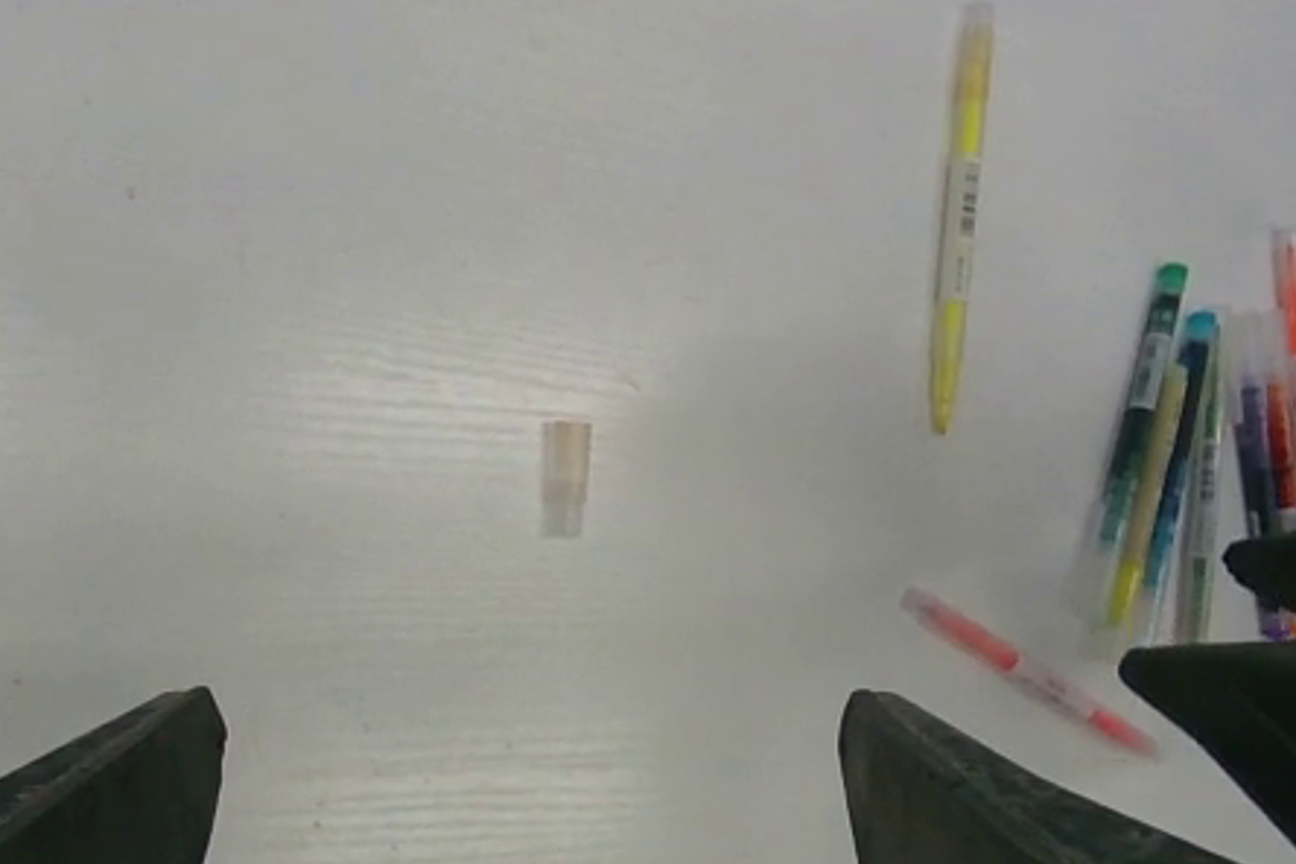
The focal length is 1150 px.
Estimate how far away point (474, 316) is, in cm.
31.1
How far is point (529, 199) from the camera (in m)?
0.315
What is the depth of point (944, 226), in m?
0.383
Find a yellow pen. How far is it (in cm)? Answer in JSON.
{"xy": [979, 18], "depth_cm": 38.3}
